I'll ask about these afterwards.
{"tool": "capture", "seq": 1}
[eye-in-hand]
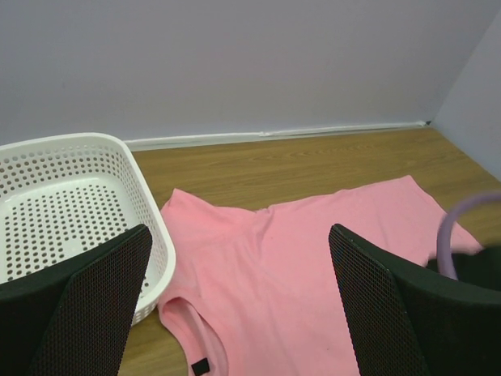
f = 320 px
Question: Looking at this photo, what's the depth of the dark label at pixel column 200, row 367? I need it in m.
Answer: 0.377

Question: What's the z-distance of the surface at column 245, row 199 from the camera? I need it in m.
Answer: 0.603

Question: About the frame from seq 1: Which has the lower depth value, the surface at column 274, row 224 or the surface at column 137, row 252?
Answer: surface at column 137, row 252

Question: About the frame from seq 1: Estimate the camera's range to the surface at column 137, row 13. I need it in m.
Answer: 0.533

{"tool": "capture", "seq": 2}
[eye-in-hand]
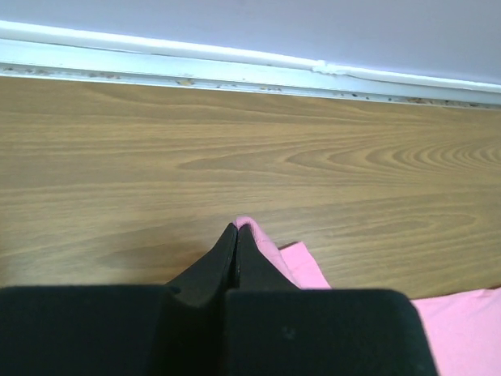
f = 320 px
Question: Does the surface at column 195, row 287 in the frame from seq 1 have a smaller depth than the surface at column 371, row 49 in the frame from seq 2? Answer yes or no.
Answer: No.

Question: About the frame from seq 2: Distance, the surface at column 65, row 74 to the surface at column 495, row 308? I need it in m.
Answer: 0.474

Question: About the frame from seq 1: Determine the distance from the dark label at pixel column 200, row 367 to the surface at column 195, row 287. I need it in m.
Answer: 0.108

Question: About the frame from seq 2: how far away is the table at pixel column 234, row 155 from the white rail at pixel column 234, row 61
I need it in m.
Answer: 0.100

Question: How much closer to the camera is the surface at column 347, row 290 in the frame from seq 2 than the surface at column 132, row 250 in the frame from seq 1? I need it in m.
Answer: 0.093

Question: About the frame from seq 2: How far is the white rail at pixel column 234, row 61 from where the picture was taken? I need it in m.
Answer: 0.309

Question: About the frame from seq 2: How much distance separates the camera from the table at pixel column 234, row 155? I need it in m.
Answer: 0.277

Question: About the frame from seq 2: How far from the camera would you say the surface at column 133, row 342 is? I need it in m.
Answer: 0.030

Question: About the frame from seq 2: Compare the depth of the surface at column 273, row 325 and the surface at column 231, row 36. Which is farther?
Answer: surface at column 231, row 36

